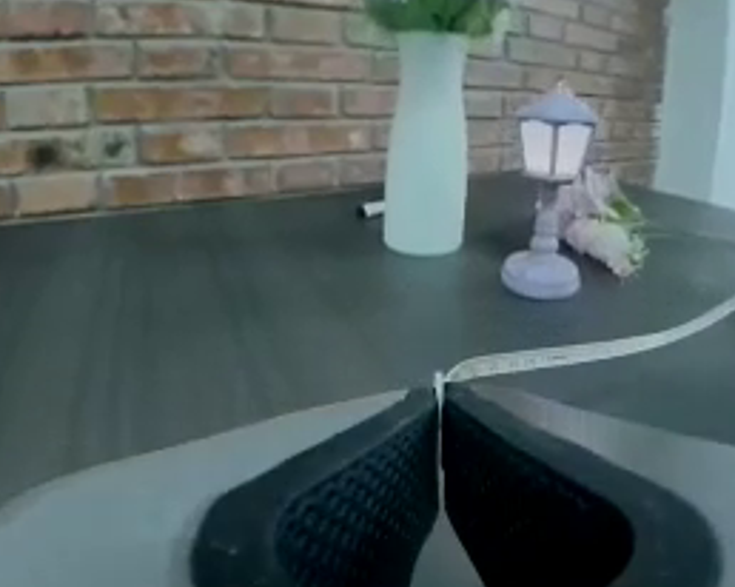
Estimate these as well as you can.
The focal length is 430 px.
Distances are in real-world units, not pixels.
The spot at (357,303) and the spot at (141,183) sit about 40 cm from each other.
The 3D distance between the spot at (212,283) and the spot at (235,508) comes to 35 cm.
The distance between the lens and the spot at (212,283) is 39 cm.
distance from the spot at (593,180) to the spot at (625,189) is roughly 38 cm
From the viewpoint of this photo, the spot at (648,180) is 114 cm away.
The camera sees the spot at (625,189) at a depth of 73 cm.
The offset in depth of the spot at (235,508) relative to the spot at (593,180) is -38 cm.
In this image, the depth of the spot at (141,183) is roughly 57 cm.
